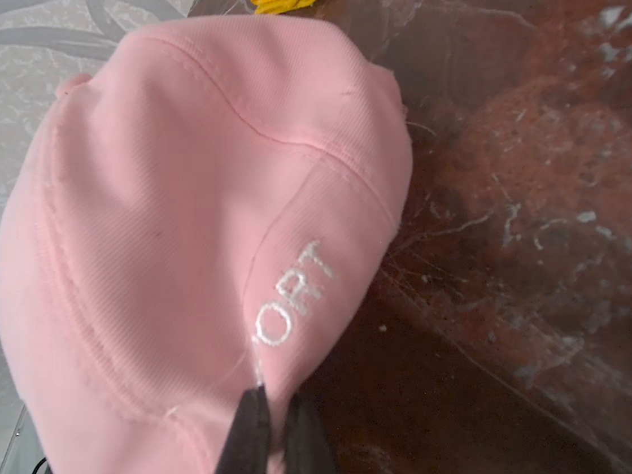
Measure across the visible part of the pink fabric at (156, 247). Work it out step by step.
Real size ≈ 10.3 cm
Endpoints: (18, 178), (337, 338)
Size in the image = √((337 - 18)² + (338 - 178)²) = 357 px
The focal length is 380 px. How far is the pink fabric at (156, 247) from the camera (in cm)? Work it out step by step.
Depth = focal length × real size / size in the image = 380 × 10.3 / 357 = 11.0 cm
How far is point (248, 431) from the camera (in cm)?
7.7
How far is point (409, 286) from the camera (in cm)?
15.0
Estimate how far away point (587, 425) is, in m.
0.10
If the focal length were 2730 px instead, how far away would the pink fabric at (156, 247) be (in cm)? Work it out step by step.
Depth = focal length × real size / size in the image = 2730 × 10.3 / 357 = 78.8 cm
